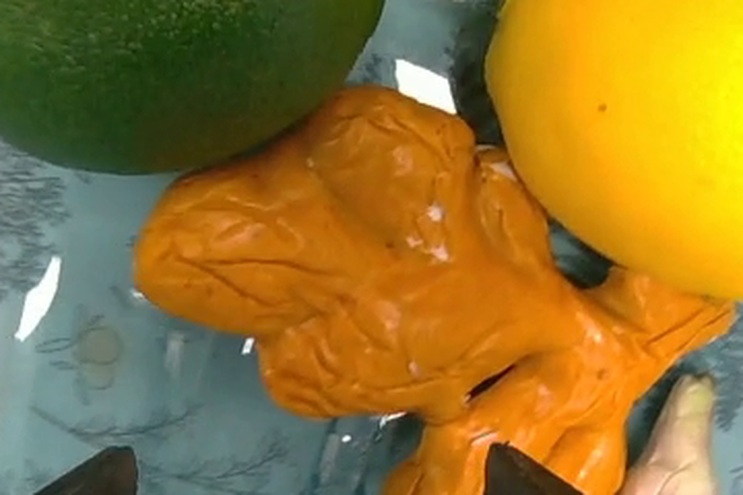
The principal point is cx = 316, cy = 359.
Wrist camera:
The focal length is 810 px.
<question>How is the lemon positioned relative to the camera? Give its x, y, z in mm, where the axes are x right, y down, z forward.</question>
<answer>(64, -43, 123)</answer>
